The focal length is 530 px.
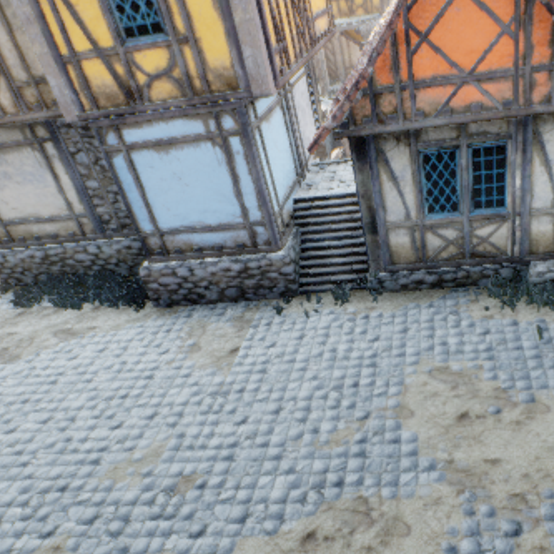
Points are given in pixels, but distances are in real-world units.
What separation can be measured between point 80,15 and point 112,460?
291 inches

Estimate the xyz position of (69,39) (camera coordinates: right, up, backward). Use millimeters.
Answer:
(-3417, 3995, -10404)

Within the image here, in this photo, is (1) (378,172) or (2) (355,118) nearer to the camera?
(2) (355,118)

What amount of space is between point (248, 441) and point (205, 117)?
591cm

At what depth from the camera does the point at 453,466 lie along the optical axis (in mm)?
6674

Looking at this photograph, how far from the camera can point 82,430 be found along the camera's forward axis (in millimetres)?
9419

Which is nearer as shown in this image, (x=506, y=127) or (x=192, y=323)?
(x=506, y=127)

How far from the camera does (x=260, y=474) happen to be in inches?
295

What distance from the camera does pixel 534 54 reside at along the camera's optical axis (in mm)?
7833

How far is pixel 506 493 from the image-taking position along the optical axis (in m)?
6.10

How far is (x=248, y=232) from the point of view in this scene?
11.4 metres

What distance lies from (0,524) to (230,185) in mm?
6787

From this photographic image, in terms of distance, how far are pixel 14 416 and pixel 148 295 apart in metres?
3.61

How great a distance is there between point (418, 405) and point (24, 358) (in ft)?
27.7

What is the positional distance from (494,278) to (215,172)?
585cm

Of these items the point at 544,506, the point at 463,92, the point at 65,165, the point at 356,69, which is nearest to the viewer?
the point at 544,506

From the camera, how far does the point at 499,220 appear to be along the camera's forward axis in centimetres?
969

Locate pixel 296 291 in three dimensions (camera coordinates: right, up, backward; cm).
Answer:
(51, -37, -1159)

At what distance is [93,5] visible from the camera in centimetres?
1004

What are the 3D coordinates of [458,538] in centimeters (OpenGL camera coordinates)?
(215, -311, -577)

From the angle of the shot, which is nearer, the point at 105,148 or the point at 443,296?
the point at 443,296

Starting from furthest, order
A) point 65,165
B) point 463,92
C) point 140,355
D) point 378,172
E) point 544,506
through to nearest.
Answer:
1. point 65,165
2. point 140,355
3. point 378,172
4. point 463,92
5. point 544,506

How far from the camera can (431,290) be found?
34.7 feet
